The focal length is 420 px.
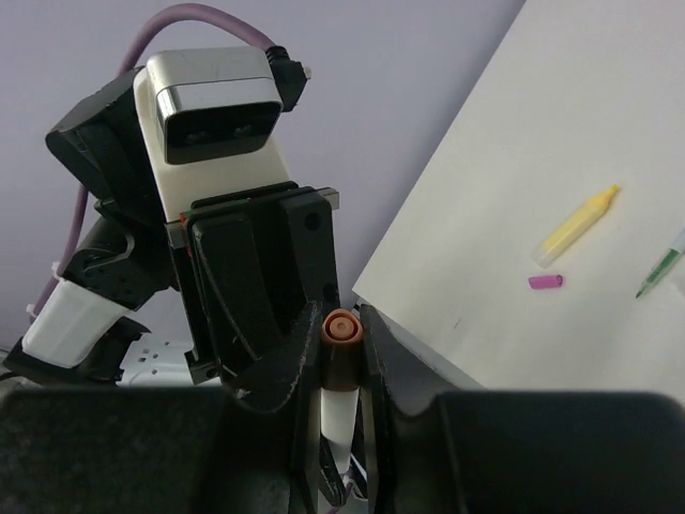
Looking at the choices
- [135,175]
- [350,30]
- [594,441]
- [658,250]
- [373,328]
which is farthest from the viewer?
[350,30]

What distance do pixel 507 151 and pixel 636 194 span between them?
0.693 ft

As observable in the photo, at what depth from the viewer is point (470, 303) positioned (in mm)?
490

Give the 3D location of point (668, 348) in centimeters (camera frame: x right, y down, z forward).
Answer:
(23.6, 6.4, 30.4)

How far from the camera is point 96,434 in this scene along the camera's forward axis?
3.2 centimetres

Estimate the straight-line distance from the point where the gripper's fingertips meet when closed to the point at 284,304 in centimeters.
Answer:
4.6

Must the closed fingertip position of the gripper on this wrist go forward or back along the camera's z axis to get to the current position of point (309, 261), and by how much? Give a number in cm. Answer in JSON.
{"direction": "forward", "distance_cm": 2.9}

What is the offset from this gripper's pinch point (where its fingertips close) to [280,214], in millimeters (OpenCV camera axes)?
(-26, -39, 28)

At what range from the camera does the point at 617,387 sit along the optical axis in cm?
31.9

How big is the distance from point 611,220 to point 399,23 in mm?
512

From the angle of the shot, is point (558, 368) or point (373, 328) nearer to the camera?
point (373, 328)

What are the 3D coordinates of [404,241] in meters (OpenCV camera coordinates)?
(0.092, -0.033, 0.677)

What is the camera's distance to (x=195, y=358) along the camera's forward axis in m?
0.213

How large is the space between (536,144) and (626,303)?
263mm

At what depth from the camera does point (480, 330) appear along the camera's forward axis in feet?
1.504

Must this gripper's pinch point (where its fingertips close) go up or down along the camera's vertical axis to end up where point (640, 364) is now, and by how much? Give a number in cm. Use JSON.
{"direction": "down", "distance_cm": 5.9}

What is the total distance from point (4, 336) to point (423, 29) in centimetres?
82.0

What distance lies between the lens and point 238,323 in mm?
165

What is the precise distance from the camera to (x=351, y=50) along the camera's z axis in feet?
2.268

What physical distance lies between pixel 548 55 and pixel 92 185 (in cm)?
62.9

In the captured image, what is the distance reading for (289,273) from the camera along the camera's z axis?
183mm

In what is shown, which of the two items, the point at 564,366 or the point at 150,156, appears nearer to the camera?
the point at 150,156

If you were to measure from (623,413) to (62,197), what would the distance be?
0.705 metres

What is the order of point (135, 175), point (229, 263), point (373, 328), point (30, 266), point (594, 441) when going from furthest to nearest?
1. point (30, 266)
2. point (135, 175)
3. point (229, 263)
4. point (373, 328)
5. point (594, 441)

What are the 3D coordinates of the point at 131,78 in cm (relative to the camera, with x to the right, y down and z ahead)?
(-10.4, -8.9, 20.1)

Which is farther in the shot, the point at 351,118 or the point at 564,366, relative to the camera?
the point at 351,118

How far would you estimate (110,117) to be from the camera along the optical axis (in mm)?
196
